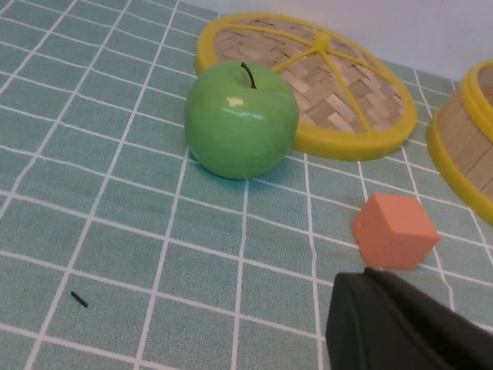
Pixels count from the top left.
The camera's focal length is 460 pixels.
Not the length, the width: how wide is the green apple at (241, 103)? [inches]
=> Around 3.1 inches
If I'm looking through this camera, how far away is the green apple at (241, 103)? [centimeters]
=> Around 29.8 centimeters
